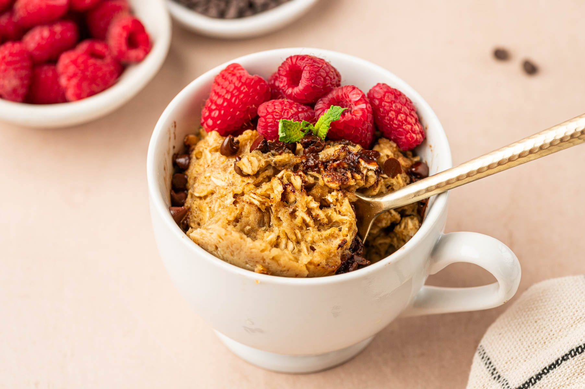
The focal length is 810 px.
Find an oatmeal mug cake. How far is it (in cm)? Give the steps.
Position in the image: (296, 170)
Opposite edges: (172, 190), (423, 139)
Span in pixels = sqrt((423 - 172)^2 + (190 - 139)^2) = 256 px
True span: about 8.3 cm
Distance = focal length * true span / span in pixels = 810 * 8.3 / 256 = 26.3 cm
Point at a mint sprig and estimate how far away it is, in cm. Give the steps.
Position in the image: (307, 127)
Opposite edges: (278, 135), (347, 108)
Span in pixels = sqrt((347 - 278)^2 + (135 - 108)^2) = 74 px
True span: about 2.4 cm
Distance = focal length * true span / span in pixels = 810 * 2.4 / 74 = 26.3 cm
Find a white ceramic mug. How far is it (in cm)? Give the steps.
Position in the image: (328, 299)
Opposite edges: (150, 206), (507, 299)
Span in pixels = sqrt((507 - 150)^2 + (299 - 206)^2) = 369 px
True span: about 11.6 cm
Distance = focal length * true span / span in pixels = 810 * 11.6 / 369 = 25.5 cm
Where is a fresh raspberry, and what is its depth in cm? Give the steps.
Position in the image: (233, 100)
Opposite edges: (207, 131), (254, 75)
Span in pixels = sqrt((254 - 207)^2 + (131 - 75)^2) = 73 px
True span: about 2.5 cm
Distance = focal length * true span / span in pixels = 810 * 2.5 / 73 = 27.7 cm
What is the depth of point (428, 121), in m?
0.278
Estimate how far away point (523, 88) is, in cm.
39.6
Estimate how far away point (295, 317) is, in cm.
24.5
